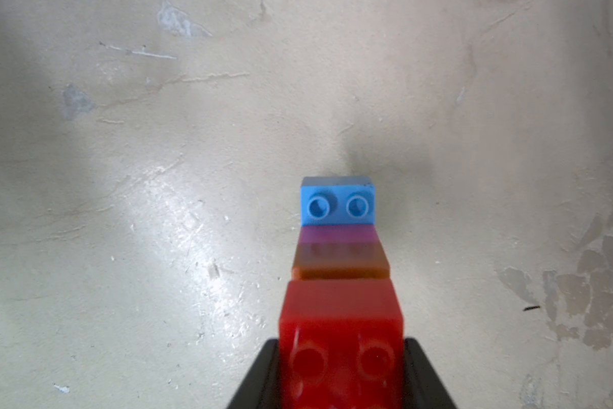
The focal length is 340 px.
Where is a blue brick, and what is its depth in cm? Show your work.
Pixel: (336, 198)
Endpoints: (300, 201), (374, 200)
Size in the image = √((374 - 300)² + (201 - 200)²) = 74 px
Real size ≈ 3.2 cm
Depth = focal length × real size / size in the image = 340 × 3.2 / 74 = 14.7 cm
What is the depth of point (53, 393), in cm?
21.7
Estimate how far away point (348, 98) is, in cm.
19.7
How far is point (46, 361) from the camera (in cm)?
21.3
